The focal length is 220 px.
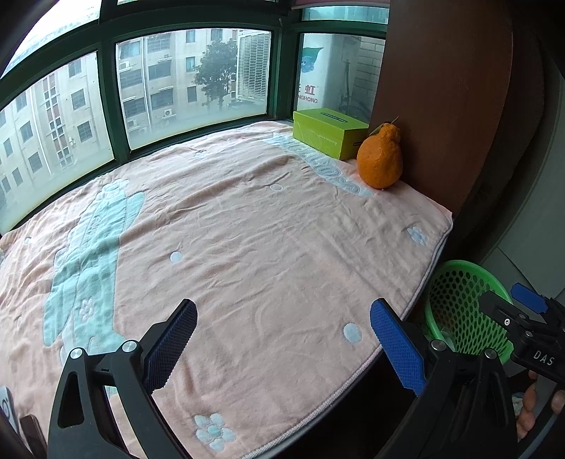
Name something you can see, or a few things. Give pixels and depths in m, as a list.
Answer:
- brown wooden panel [441, 99]: 0.288 m
- large orange citrus fruit [380, 159]: 0.386 m
- pink blanket [247, 230]: 0.331 m
- green tissue box [328, 132]: 0.501 m

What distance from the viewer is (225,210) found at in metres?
0.36

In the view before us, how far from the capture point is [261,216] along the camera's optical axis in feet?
1.16

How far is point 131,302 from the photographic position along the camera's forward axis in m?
0.23

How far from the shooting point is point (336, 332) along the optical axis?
0.22m

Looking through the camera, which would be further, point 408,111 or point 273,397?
point 408,111

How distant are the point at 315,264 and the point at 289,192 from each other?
174 millimetres

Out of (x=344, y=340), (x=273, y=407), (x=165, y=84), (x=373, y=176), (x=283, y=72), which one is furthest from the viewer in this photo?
(x=283, y=72)

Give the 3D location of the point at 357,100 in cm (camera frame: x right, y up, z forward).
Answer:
(41.9, 77.4, 97.0)

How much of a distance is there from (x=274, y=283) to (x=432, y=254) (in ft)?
0.90

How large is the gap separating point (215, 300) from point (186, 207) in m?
0.20

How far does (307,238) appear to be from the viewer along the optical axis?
1.059 ft

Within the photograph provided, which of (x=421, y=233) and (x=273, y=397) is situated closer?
(x=273, y=397)

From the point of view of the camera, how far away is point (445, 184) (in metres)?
0.38

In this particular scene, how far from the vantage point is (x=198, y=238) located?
0.31m

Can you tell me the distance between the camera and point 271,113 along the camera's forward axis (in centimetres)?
78.4

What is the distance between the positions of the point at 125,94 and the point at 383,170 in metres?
0.72

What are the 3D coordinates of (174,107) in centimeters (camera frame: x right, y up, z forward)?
(-34.9, 43.3, 54.8)
